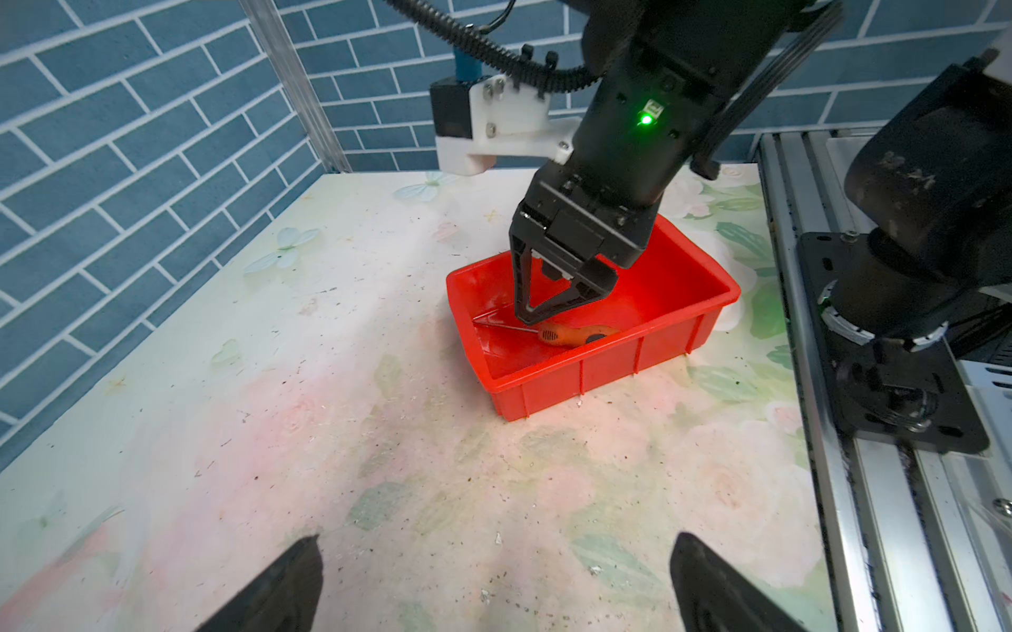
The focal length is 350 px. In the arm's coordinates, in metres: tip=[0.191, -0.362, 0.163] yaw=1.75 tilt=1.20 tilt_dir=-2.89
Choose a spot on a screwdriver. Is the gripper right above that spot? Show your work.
Screwdriver: at (556, 334)
Going straight down, the gripper lands at: (541, 607)
Offset right in the image ≈ 0.031 m
Offset up in the image ≈ 0.181 m
Image right, in the arm's axes = (cos(yaw), sin(yaw)) = (cos(1.75), sin(1.75)) = (-0.178, 0.984)
Image up, in the arm's axes = (-sin(yaw), cos(yaw)) = (-0.984, -0.178)
Move = offset right × image right + offset up × image up = 0.031 × (-0.178, 0.984) + 0.181 × (-0.984, -0.178) = (-0.184, -0.002) m
New position = tip + move = (0.191, -0.362) + (-0.184, -0.002) = (0.007, -0.364) m
Distance to move = √((-0.184)² + (-0.002)²) = 0.184 m
Lined up (within 0.02 m)? 0.184 ≥ 0.02, so no
